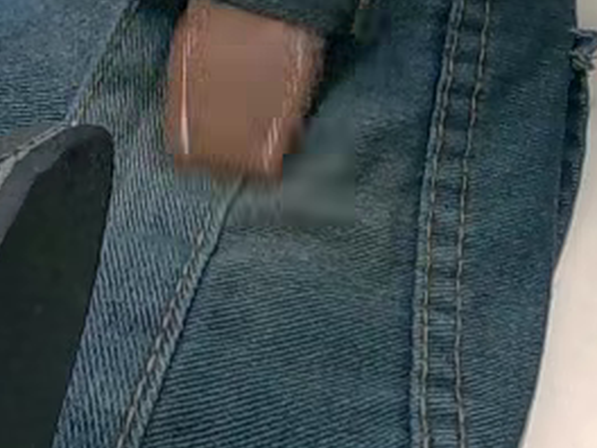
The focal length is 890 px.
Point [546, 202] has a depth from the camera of 212 mm.
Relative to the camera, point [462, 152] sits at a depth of 214 mm.
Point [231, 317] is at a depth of 187 mm.
